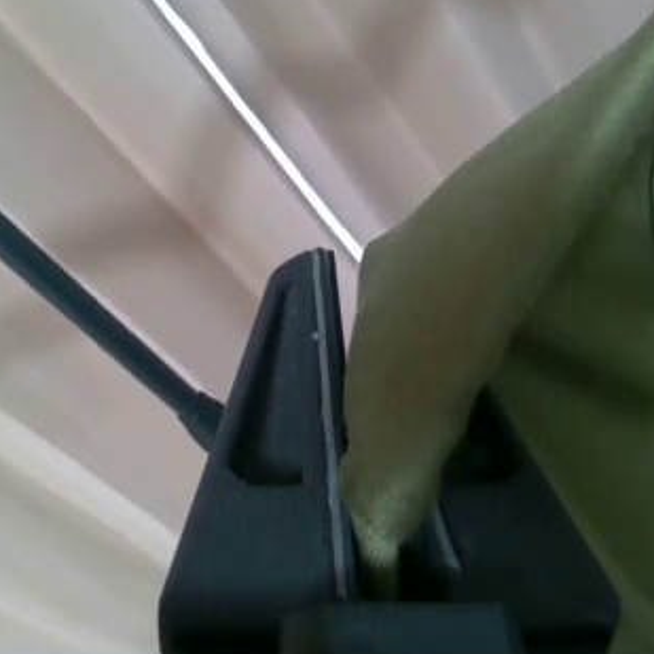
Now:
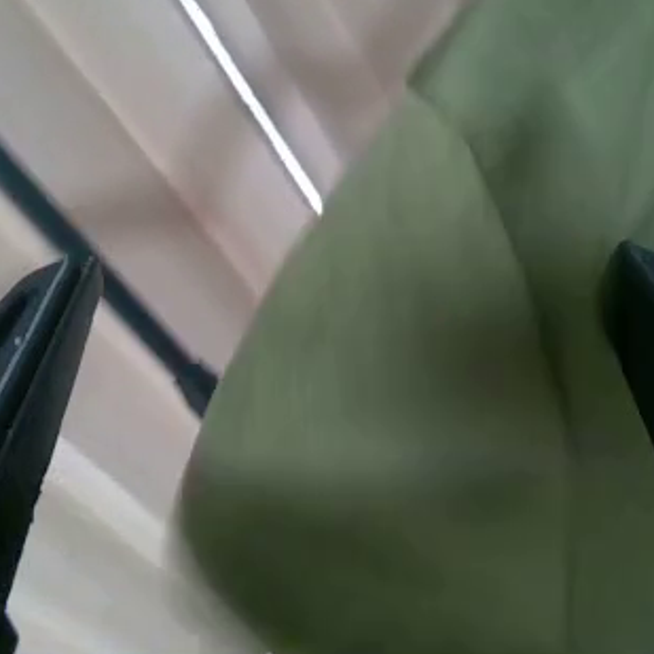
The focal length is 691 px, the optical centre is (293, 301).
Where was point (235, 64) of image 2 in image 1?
[224, 74]
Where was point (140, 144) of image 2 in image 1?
[132, 164]
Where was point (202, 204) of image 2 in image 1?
[201, 219]
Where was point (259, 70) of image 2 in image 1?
[246, 79]
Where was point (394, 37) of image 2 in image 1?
[388, 31]
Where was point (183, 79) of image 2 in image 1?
[170, 94]
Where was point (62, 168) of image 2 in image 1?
[55, 193]
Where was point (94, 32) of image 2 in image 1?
[74, 54]
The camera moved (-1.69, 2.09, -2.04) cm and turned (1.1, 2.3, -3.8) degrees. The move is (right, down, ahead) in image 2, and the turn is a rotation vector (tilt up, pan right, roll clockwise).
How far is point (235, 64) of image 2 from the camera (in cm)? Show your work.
In image 1: (224, 74)
Lens distortion: small
Corrected for the turn = (224, 74) rotated by (-1.1, -2.3, 3.8) degrees = (211, 83)
Shift in x = 211 - 235 = -24 px
Pixels from centre = 211 - 293 = -82 px
Depth = (focal length × move right - pixels from centre × move ahead) / shift = (691 × (-1.69) - (-82) × (-2.04)) / (-24) = (-1167.79 - 167.28) / (-24) = -1335.07 / (-24) = 55.6 cm
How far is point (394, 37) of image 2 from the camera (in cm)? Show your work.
In image 1: (388, 31)
Lens distortion: small
Corrected for the turn = (388, 31) rotated by (-1.1, -2.3, 3.8) degrees = (376, 53)
Shift in x = 376 - 394 = -18 px
Pixels from centre = 376 - 293 = 83 px
Depth = (focal length × move right - pixels from centre × move ahead) / shift = (691 × (-1.69) - 83 × (-2.04)) / (-18) = (-1167.79 - (-169.32)) / (-18) = -998.47 / (-18) = 55.5 cm
